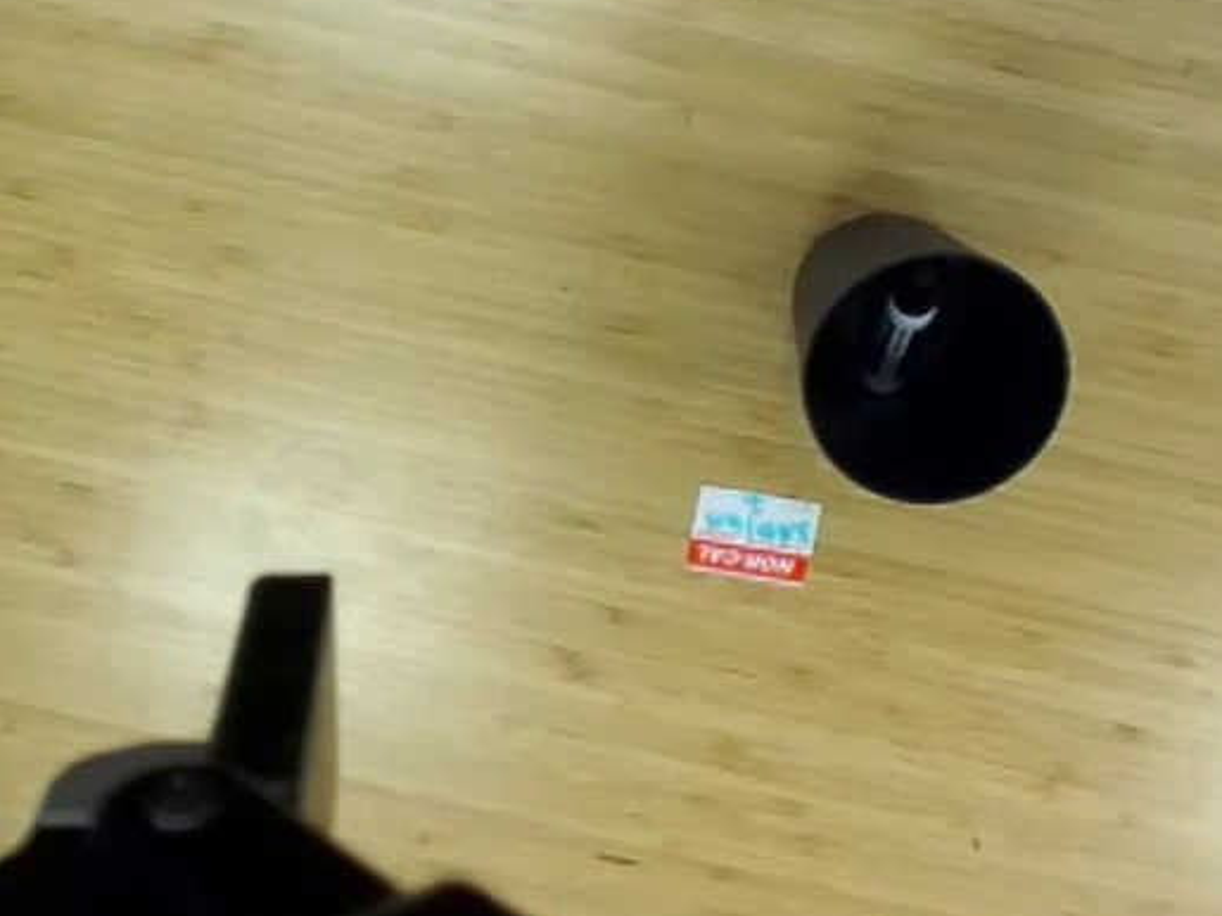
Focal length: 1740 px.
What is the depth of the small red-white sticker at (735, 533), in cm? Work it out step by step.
Real size ≈ 5.3 cm
Endpoints: (692, 526), (813, 547)
Size in the image = √((813 - 692)² + (547 - 526)²) = 123 px
Distance from the camera = focal length · real size / size in the image = 1740 · 5.3 / 123 = 75.0 cm
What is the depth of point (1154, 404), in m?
0.713
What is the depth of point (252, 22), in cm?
68.9
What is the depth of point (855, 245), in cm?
65.2
